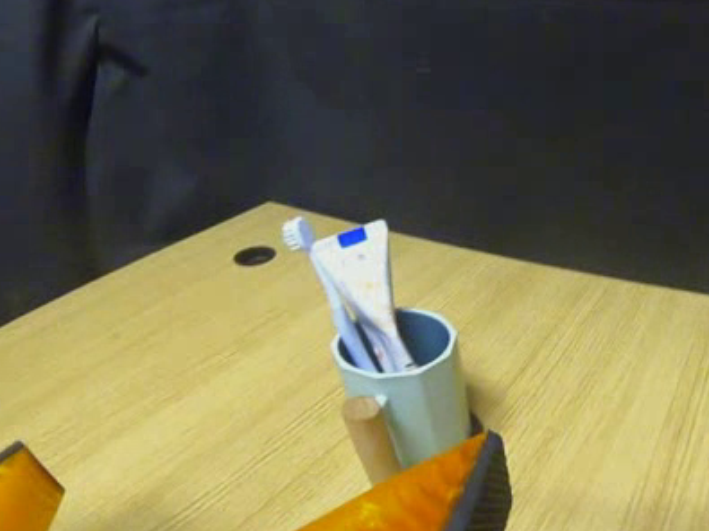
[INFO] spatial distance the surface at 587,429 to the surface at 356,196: 41.6 centimeters
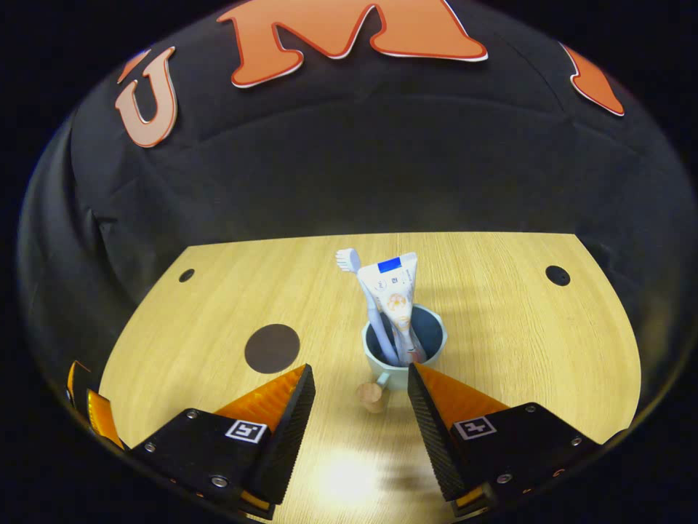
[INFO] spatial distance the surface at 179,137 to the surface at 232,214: 25.6 centimeters
